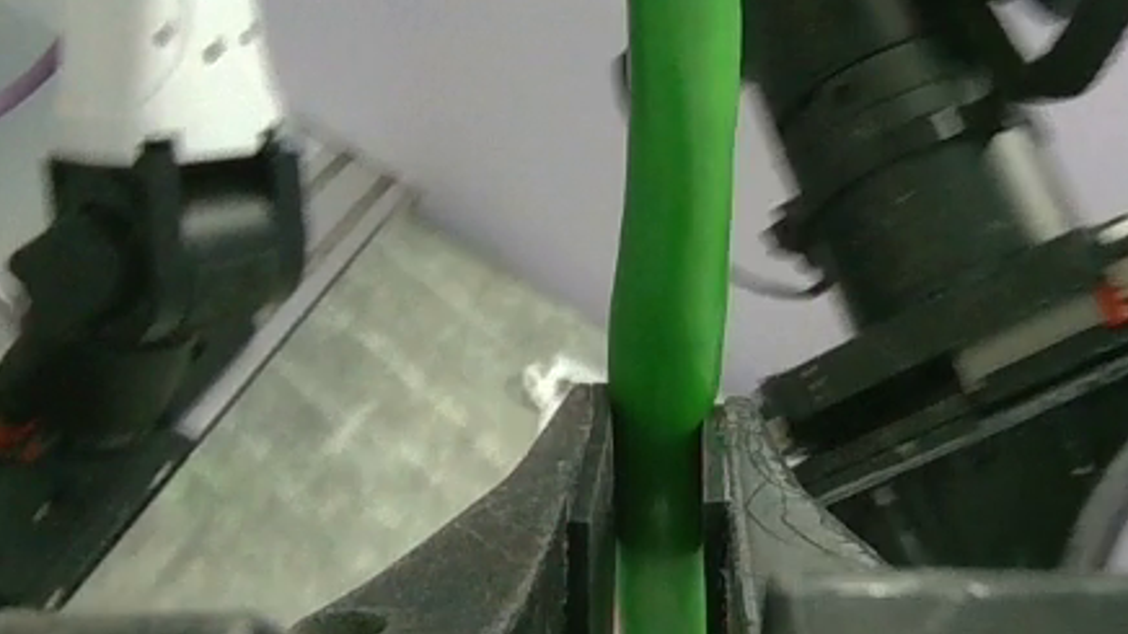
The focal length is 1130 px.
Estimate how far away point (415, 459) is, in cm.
56.2
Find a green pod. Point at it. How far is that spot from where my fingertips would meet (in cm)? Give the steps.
Where the fingertips would meet: at (670, 418), depth: about 14.9 cm
Green pod: at (673, 179), depth: about 12.4 cm
Ahead = object depth - fingertip depth = 12.4 - 14.9 = -2.5 cm
Right of the fingertips: about 0.1 cm
Down from the fingertips: about -2.9 cm
Total distance = sqrt(ahead^2 + right^2 + down^2) = sqrt((-2.5)^2 + 0.1^2 + (-2.9)^2) = 3.8 cm
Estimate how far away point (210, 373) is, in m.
0.515
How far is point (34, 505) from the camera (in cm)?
42.6
